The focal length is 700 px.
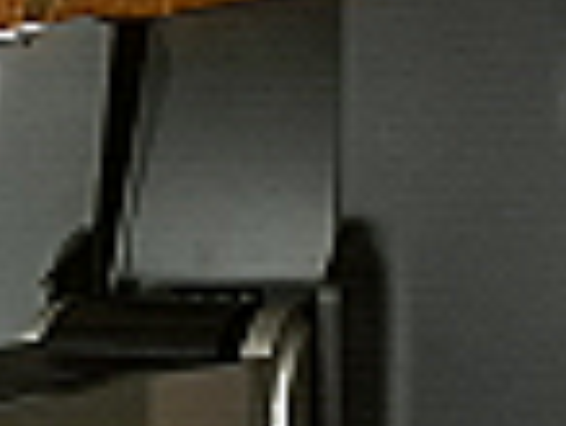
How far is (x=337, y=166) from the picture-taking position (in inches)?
18.56

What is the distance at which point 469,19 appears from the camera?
0.44 metres

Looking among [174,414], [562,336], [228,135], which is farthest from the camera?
[228,135]

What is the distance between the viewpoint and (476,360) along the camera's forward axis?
411 millimetres

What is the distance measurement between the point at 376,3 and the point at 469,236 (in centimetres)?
16.0

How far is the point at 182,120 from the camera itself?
1.770 ft

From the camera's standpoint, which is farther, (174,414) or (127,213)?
(127,213)

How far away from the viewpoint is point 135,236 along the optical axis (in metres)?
0.54

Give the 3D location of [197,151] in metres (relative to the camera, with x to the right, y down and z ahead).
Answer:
(-0.065, -0.047, 0.528)

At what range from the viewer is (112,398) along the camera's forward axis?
281mm

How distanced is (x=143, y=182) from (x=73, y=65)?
4.29 inches

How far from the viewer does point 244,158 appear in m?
0.51

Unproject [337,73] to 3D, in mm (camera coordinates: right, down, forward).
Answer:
(36, -96, 490)

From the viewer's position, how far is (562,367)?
1.314 ft

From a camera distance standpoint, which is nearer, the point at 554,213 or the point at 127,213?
the point at 554,213

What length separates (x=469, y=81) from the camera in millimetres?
434

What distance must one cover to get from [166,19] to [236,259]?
0.705ft

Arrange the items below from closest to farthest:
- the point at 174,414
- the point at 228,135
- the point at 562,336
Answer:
the point at 174,414 → the point at 562,336 → the point at 228,135

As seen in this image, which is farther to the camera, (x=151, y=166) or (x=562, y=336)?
(x=151, y=166)

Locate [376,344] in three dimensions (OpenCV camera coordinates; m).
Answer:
(0.054, 0.078, 0.425)

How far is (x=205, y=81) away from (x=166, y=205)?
0.10m

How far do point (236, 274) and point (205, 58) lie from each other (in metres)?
0.17

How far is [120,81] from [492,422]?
0.36m
